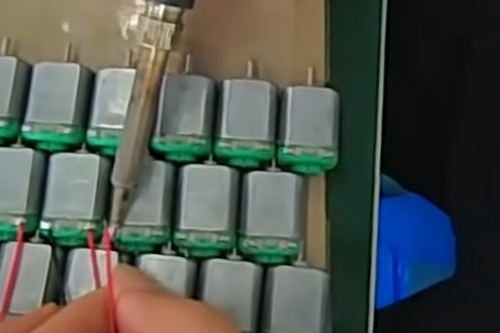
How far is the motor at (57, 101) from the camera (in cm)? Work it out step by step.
Endpoints: (55, 61), (55, 152)
True size ≈ 2.8 cm
Size in pixels = 152 - 61 = 91 px
Focal length ≈ 780 px
Depth = focal length * true size / size in pixels = 780 * 2.8 / 91 = 24.0 cm
